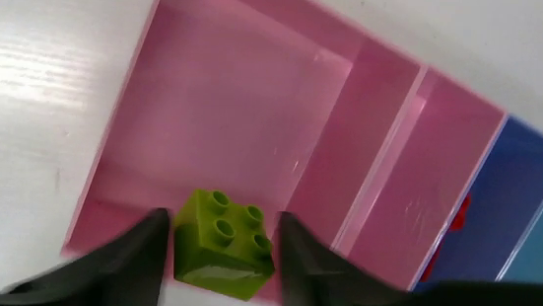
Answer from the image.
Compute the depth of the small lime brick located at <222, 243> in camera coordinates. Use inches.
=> 5.1 in.
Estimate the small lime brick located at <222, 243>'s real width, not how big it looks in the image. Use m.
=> 0.037 m.
